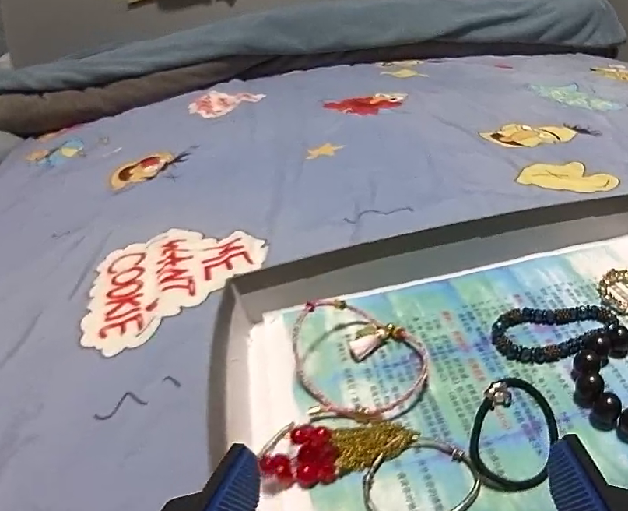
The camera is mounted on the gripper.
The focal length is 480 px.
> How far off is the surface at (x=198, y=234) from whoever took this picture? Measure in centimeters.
41.5 cm
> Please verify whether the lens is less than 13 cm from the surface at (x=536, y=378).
no
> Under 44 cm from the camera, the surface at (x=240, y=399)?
yes
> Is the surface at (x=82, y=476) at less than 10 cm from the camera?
no
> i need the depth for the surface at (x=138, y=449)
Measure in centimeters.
22.0 cm
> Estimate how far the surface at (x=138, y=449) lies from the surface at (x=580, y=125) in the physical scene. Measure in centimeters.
60.7 cm
